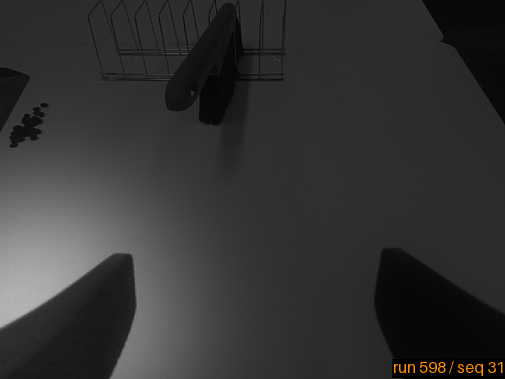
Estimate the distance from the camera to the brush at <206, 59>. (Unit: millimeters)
456 millimetres
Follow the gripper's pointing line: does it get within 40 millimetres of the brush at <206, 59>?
no
